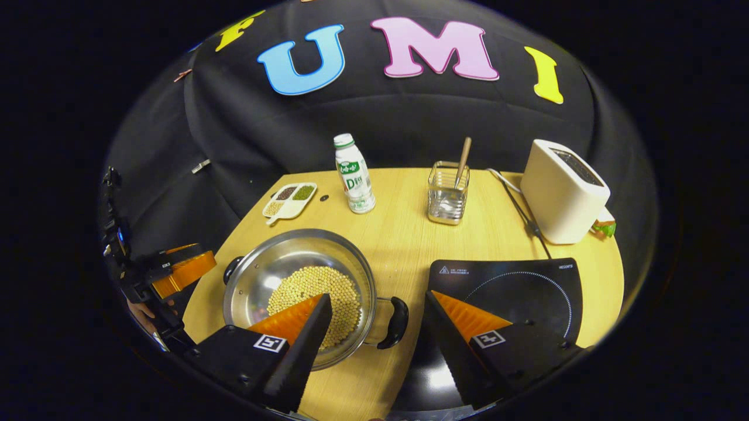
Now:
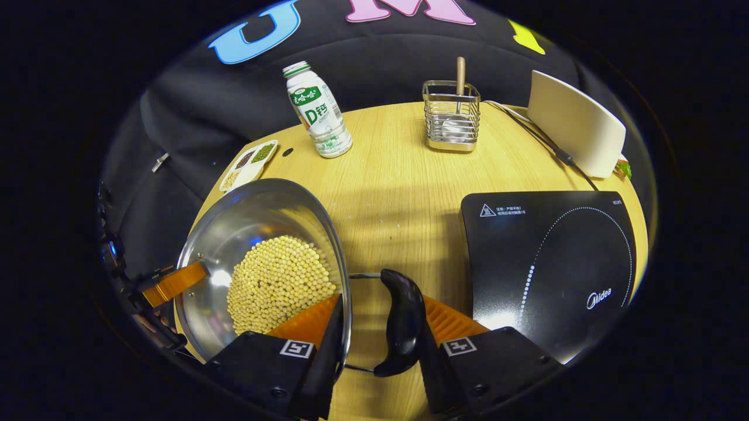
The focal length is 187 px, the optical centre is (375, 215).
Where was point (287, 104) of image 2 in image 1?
[326, 149]
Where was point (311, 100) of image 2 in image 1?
[352, 172]
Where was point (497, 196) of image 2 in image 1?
[453, 262]
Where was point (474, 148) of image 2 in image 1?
[460, 222]
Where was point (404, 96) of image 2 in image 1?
[423, 160]
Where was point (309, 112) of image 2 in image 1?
[349, 180]
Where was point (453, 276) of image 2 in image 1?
[421, 305]
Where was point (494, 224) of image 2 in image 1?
[446, 279]
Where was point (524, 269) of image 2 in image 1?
hidden
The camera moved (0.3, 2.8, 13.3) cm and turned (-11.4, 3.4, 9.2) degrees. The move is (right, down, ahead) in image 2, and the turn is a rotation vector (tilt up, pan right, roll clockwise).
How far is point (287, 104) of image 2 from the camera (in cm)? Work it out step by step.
Match in image 1: (326, 149)
Lens distortion: too large to triangulate
Depth by eye: about 45.4 cm
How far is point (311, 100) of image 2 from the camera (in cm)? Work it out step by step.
Match in image 1: (352, 172)
Lens distortion: too large to triangulate
Depth by eye: about 20.8 cm
